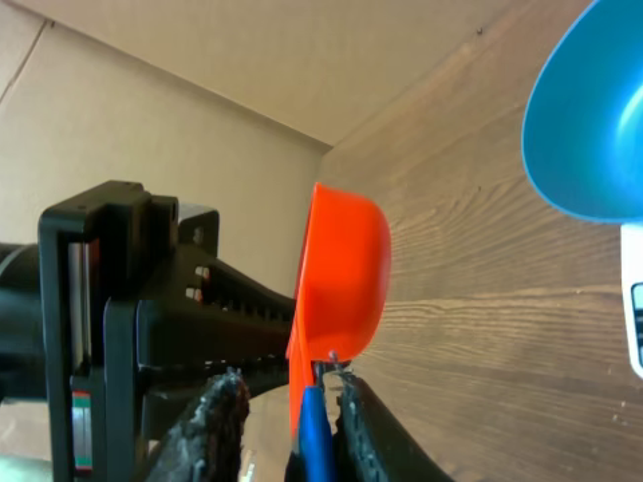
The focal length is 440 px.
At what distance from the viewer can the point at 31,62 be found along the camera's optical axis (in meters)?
0.73

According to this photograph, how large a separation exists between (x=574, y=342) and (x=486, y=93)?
0.33m

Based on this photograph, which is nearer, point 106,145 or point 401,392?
point 401,392

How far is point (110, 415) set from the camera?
5.05 inches

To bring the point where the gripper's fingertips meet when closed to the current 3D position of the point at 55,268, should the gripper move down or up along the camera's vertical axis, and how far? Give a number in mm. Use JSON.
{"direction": "up", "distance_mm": 27}

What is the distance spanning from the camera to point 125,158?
2.622 ft

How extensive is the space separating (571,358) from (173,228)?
1.054 ft

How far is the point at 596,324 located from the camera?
1.103ft

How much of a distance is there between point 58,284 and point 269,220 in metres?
0.82

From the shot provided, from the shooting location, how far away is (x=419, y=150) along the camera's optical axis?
0.64m

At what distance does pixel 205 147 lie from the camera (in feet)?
2.88

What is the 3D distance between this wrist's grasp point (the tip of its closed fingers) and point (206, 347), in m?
0.05

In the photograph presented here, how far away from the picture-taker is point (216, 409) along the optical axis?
0.07 metres

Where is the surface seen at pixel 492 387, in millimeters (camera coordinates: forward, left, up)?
(403, -154, -133)

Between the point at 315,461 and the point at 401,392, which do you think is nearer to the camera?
the point at 315,461

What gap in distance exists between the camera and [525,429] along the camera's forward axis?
1.186 ft

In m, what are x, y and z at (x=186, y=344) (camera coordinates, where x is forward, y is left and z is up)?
(0.131, 0.041, -0.032)

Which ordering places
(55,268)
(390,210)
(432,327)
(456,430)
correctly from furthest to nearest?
1. (390,210)
2. (432,327)
3. (456,430)
4. (55,268)

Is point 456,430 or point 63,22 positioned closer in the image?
point 456,430

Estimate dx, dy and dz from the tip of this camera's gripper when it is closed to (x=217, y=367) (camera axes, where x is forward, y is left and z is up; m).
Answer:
(0.050, 0.029, -0.008)

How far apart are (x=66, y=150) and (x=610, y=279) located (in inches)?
32.12

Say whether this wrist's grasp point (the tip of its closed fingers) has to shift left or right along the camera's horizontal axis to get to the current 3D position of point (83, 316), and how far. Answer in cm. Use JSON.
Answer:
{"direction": "left", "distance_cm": 6.4}

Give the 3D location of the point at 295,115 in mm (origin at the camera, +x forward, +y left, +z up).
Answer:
(881, 54, 255)

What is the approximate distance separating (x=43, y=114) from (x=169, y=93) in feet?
0.75

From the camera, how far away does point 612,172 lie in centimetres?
30.8

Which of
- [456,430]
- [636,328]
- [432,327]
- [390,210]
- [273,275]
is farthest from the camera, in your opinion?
[273,275]

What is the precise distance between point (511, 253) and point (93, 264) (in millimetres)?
396
